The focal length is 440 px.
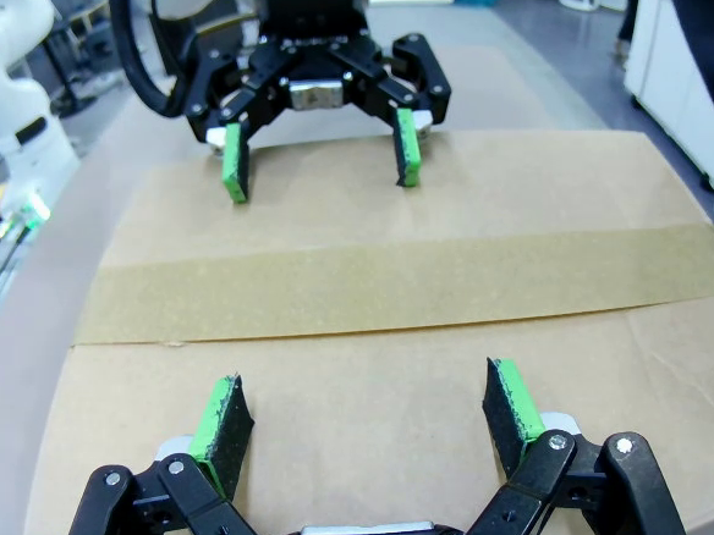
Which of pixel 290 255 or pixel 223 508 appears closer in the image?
pixel 223 508

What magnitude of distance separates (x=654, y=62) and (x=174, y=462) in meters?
2.648

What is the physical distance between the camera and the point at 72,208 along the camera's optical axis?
17.08 inches

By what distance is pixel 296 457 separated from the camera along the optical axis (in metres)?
0.132

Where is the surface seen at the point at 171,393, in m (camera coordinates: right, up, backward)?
(-0.068, -0.047, -0.150)

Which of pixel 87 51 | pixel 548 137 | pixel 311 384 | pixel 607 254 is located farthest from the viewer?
pixel 87 51

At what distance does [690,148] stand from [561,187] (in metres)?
2.264

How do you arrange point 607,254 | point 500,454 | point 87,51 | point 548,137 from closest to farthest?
point 500,454
point 607,254
point 548,137
point 87,51

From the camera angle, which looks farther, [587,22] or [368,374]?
[587,22]

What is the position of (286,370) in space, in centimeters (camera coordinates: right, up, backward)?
(-2.5, -3.7, -15.5)

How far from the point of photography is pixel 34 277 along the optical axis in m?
0.365

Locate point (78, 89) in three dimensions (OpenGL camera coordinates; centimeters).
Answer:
(-222.3, 144.6, -289.5)

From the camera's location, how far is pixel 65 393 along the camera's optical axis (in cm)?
15.1

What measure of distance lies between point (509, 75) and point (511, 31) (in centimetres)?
298.2

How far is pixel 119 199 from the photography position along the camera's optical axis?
43.2 centimetres

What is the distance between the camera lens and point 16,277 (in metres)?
0.367

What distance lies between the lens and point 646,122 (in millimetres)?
2020

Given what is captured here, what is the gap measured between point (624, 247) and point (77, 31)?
418.6 cm

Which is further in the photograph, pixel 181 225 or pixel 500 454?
pixel 181 225

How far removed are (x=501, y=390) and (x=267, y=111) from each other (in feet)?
0.662

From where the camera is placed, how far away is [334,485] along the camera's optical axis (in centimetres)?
12.5

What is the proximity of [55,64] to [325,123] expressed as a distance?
3.097 metres

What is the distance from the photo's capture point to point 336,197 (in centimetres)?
23.1
